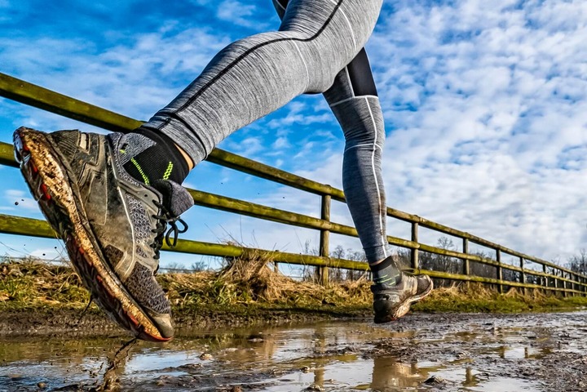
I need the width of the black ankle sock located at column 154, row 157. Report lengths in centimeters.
8.6 centimeters.
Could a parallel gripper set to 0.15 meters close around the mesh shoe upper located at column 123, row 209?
Yes.
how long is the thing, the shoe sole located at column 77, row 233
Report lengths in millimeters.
287 millimeters.
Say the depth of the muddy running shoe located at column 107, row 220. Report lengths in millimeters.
909 millimeters.
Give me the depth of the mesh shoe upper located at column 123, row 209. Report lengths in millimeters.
916 millimeters.
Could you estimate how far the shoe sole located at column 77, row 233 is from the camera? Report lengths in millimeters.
891 millimeters.
